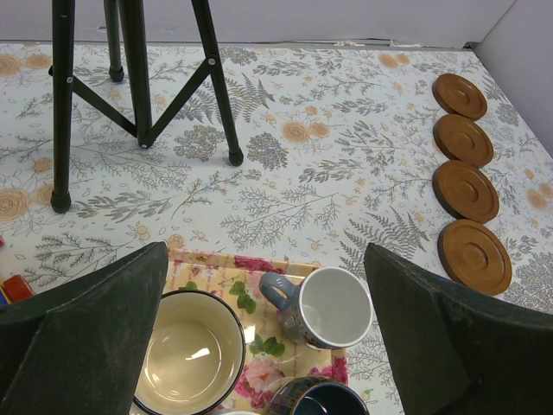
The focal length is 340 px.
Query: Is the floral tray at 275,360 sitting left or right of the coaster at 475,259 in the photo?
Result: Left.
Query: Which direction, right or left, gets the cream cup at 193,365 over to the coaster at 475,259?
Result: Right.
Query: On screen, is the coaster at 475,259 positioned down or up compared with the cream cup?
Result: Up.
